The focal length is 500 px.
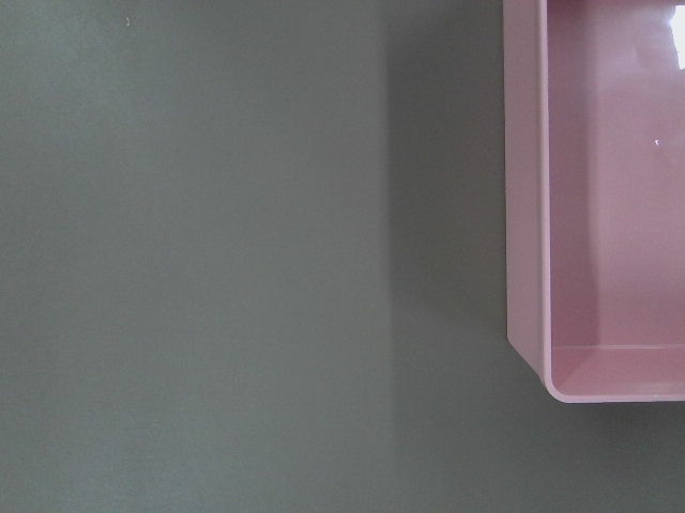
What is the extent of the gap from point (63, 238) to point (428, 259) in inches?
11.14

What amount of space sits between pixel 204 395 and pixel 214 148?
19.2 cm

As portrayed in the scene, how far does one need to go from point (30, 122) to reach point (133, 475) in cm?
28.7

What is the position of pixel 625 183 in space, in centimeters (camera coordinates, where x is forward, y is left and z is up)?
(37.4, -21.3, 5.7)

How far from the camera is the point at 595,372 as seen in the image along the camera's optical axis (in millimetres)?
328

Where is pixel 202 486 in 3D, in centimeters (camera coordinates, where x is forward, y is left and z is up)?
(38.9, 10.9, -17.8)

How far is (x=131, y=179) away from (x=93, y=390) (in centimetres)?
16.8

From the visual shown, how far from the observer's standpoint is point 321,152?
380 millimetres

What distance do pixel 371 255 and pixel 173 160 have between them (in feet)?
0.554

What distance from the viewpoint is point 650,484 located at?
380mm

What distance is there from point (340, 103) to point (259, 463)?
0.935ft

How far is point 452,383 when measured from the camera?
1.253 feet

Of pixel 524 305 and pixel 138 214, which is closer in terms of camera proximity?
pixel 524 305

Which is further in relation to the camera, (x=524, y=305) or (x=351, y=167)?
(x=351, y=167)

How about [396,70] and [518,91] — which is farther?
[396,70]

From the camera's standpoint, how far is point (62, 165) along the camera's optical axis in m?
0.385

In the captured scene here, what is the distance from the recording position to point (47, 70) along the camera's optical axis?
38.3 centimetres

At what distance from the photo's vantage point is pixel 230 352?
15.18 inches

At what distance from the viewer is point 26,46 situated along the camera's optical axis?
38.3cm

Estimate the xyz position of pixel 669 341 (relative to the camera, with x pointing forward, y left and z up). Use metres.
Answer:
(0.377, -0.248, -0.062)

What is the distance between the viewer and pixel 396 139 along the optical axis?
0.378 m
